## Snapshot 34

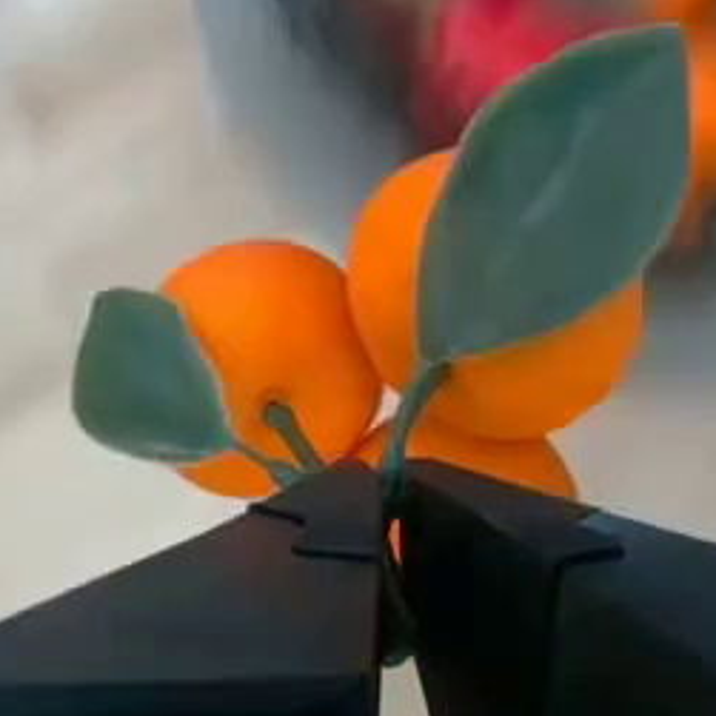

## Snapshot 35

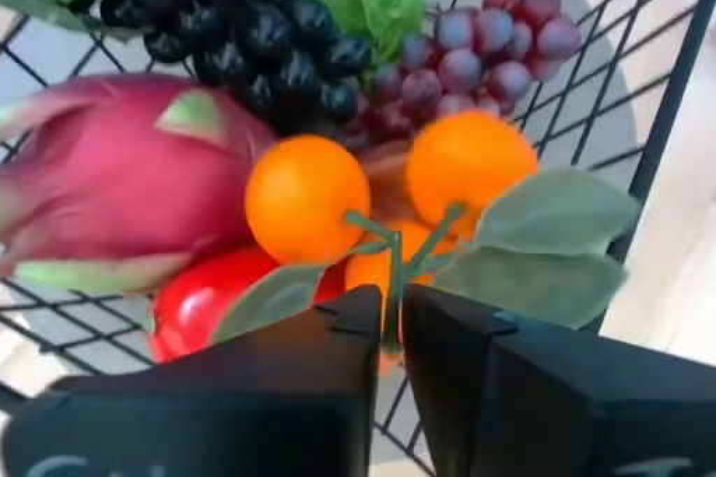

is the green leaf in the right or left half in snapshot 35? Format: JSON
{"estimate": "right"}
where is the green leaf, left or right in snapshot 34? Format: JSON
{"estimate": "right"}
